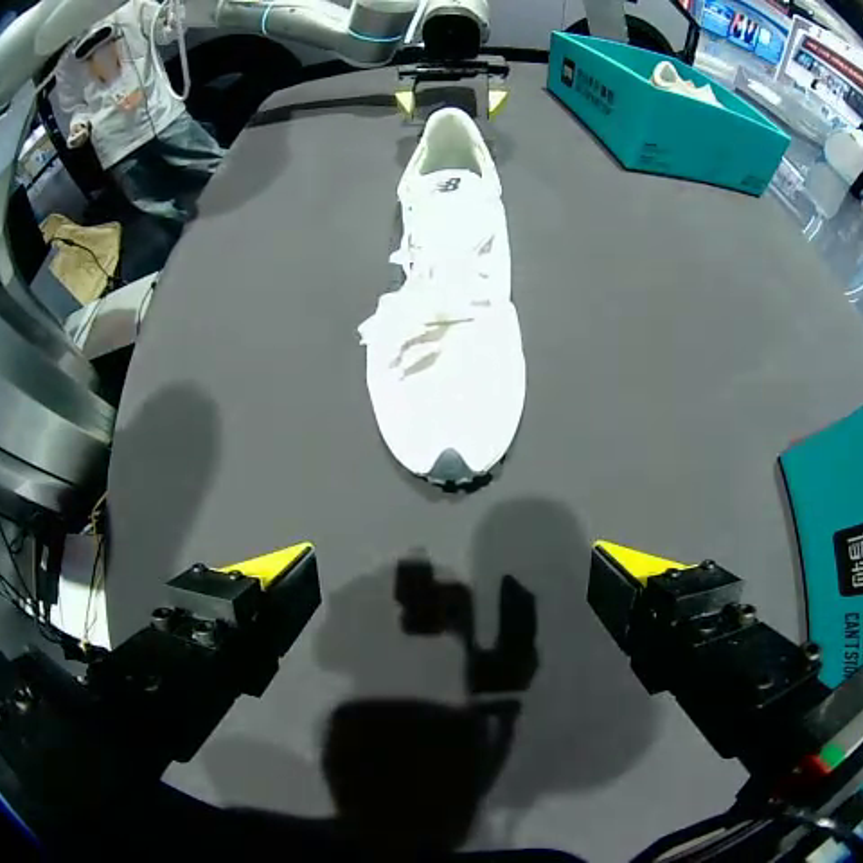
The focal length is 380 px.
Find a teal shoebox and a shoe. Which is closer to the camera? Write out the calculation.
Teal shoebox: at (667, 133), depth ≈ 34.0 cm
Shoe: at (443, 333), depth ≈ 21.2 cm
Compare the depths: 21.2 < 34.0
Answer: shoe
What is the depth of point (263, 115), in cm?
54.7
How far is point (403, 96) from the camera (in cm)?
31.9
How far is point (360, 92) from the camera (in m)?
0.553
